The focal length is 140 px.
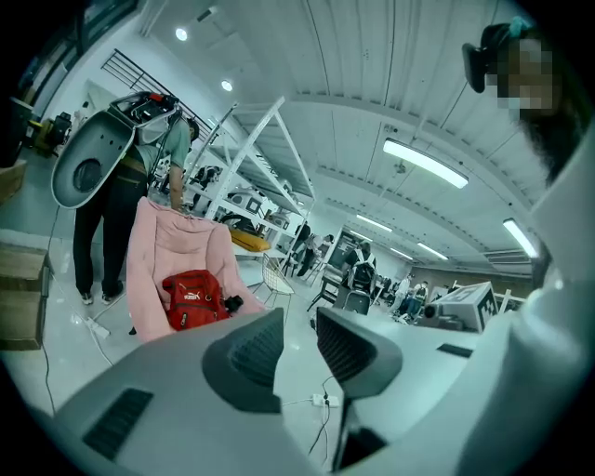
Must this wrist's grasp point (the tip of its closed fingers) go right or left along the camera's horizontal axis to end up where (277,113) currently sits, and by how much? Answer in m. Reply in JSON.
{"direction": "left", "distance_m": 0.171}

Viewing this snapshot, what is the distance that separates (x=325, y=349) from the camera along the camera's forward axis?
92 mm

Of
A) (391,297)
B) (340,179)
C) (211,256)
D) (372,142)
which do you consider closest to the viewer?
(211,256)

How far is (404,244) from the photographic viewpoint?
13.561ft

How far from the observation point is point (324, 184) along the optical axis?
394.1 cm

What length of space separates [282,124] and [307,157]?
7.654ft

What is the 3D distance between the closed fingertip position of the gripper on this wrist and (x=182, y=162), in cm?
117.7

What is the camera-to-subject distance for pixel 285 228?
2.538 meters

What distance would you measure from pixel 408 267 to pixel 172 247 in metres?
5.862

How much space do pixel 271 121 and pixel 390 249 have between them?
16.450 ft

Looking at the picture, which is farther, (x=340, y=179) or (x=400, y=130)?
(x=340, y=179)

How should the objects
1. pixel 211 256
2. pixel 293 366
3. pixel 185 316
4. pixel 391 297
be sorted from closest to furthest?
pixel 185 316 < pixel 211 256 < pixel 293 366 < pixel 391 297

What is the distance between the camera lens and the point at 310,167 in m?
3.486

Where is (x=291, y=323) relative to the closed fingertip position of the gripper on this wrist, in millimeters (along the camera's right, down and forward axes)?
(-93, 1087, 1581)

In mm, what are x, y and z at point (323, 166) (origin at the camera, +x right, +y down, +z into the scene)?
(627, -1778, 3246)

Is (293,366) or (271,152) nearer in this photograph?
(293,366)

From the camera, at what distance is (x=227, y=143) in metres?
0.921

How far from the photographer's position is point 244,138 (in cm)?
135.5

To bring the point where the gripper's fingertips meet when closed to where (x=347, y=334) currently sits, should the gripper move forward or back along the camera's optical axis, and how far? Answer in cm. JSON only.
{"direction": "back", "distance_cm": 3.6}

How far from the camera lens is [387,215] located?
384.3cm

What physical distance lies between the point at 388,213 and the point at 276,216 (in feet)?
10.815

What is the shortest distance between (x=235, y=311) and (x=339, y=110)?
247.9 centimetres

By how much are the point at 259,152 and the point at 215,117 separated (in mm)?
3999

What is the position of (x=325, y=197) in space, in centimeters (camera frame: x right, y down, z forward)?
(93.8, -136.4, 455.3)

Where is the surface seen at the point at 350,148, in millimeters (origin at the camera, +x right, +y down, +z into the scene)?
(949, -1610, 2173)

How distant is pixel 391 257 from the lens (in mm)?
4321

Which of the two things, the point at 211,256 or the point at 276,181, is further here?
the point at 276,181
